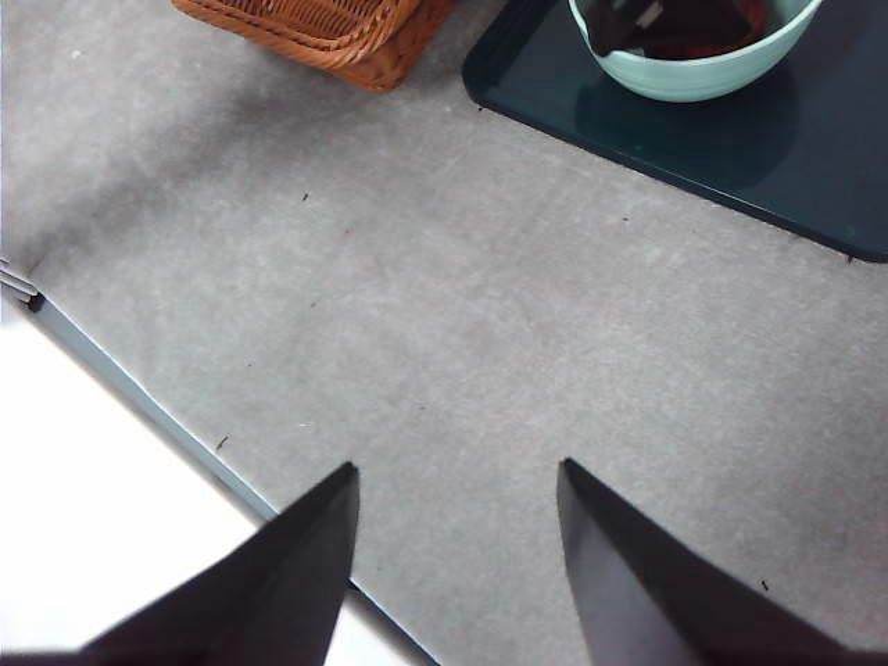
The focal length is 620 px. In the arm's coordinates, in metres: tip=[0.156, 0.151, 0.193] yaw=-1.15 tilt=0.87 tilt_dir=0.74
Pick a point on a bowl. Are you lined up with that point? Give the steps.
Bowl: pixel (698, 79)
Spot straight below the gripper: (589, 562)
Error right in the picture ~ 0.074 m
Error up in the picture ~ 0.204 m
Picture right, in the arm's axes = (cos(yaw), sin(yaw)) = (cos(-1.15), sin(-1.15)) = (0.408, -0.913)
Picture up, in the arm's axes = (-sin(yaw), cos(yaw)) = (0.913, 0.408)
Move = error right * picture right + error up * picture up = 0.074 * (0.408, -0.913) + 0.204 * (0.913, 0.408) = (0.216, 0.016) m
Target = tip + move = (0.156, 0.151) + (0.216, 0.016) = (0.372, 0.167) m
Length of the move = sqrt(0.216**2 + 0.016**2) = 0.217 m
Lined up (within 0.02 m)? 0.217 >= 0.02, so no
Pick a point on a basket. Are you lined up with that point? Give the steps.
Basket: pixel (368, 42)
Spot straight below the gripper: (589, 562)
Error right in the picture ~ -0.088 m
Error up in the picture ~ 0.262 m
Picture right, in the arm's axes = (cos(yaw), sin(yaw)) = (cos(-1.15), sin(-1.15)) = (0.408, -0.913)
Picture up, in the arm's axes = (-sin(yaw), cos(yaw)) = (0.913, 0.408)
Move = error right * picture right + error up * picture up = -0.088 * (0.408, -0.913) + 0.262 * (0.913, 0.408) = (0.203, 0.187) m
Target = tip + move = (0.156, 0.151) + (0.203, 0.187) = (0.359, 0.338) m
Length of the move = sqrt(0.203**2 + 0.187**2) = 0.276 m
Lined up (within 0.02 m)? 0.276 >= 0.02, so no
